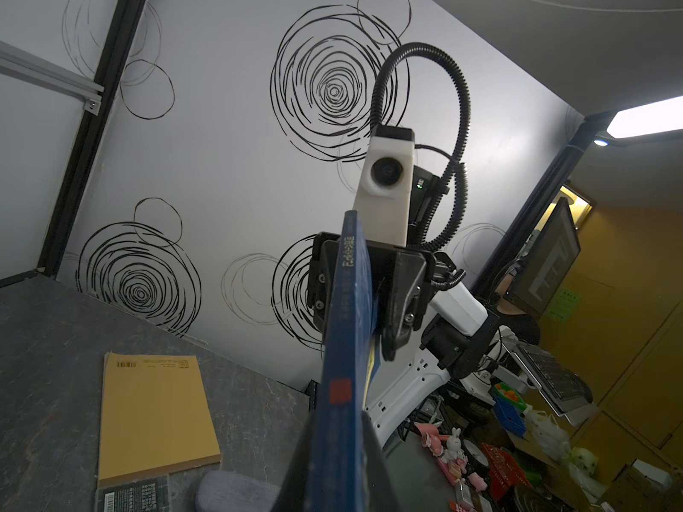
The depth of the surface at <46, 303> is 60 centimeters.
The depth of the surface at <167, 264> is 74 centimeters.
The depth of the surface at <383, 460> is 7 centimeters.
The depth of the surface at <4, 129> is 50 centimeters.
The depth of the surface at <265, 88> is 67 centimeters.
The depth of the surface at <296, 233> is 74 centimeters.
